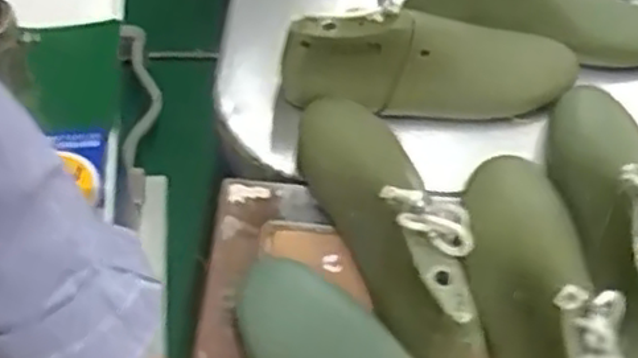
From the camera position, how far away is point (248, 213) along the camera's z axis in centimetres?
65.6

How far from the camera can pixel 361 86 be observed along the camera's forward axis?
2.346 ft

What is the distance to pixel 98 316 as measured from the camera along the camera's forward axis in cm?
39.6

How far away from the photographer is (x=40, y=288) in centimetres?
37.3

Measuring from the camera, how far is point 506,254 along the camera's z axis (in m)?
0.601

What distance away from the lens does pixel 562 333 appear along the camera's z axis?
516 mm

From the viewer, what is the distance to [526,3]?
2.458 feet

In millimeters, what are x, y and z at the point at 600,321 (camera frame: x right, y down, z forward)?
(166, 84, 506)

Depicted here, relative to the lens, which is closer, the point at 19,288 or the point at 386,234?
the point at 19,288

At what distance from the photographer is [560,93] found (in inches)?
28.52

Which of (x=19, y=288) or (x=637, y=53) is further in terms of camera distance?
(x=637, y=53)

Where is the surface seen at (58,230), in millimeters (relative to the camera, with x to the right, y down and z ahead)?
(-118, 23, 373)

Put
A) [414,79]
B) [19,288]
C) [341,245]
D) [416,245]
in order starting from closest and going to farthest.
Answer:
[19,288] < [416,245] < [341,245] < [414,79]

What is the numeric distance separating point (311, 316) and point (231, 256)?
10.2 centimetres

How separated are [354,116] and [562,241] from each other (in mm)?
198

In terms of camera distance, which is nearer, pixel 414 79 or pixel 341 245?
pixel 341 245

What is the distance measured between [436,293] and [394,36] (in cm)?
23.4

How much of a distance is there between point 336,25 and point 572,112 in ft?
0.678

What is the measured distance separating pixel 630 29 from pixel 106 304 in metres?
0.564

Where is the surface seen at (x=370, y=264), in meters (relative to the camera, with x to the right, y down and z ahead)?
(0.037, 0.062, 0.607)

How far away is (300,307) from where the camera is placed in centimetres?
56.5

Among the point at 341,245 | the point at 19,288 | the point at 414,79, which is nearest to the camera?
the point at 19,288

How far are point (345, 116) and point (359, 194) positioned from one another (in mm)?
109
